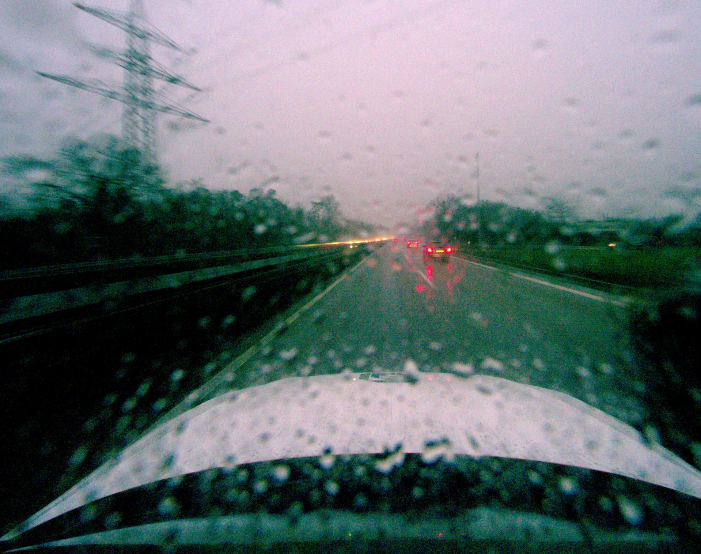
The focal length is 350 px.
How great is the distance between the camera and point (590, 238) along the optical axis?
41.8 ft

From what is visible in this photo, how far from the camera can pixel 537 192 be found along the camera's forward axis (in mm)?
13271

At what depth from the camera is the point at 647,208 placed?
11848 mm

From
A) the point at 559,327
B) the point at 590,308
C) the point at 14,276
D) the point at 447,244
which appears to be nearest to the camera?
the point at 14,276

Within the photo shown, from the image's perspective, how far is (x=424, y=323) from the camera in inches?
249

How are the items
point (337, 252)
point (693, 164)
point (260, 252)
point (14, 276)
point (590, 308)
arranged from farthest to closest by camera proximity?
point (337, 252)
point (693, 164)
point (260, 252)
point (590, 308)
point (14, 276)

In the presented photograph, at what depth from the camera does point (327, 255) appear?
819 inches

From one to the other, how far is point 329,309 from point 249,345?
2490mm

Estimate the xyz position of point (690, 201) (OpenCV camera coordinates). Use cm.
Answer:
(1185, -254, 1109)

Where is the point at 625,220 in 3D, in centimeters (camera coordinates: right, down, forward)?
(1045, -208, 1236)

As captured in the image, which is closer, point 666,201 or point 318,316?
point 318,316

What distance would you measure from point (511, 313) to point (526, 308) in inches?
21.1

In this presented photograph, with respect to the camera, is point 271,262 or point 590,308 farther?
point 271,262

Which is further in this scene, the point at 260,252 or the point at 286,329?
the point at 260,252

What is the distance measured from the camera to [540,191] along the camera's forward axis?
13.3 meters

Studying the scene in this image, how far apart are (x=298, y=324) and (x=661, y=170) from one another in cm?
1376

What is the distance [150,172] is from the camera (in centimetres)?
5008

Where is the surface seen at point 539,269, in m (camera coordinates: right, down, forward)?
(7.55, -0.29, 13.50)

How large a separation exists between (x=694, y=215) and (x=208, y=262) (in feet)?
50.0

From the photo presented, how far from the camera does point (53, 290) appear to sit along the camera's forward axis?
3976 mm

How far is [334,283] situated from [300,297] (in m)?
2.82

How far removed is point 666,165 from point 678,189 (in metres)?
0.93

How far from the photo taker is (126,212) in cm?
4687
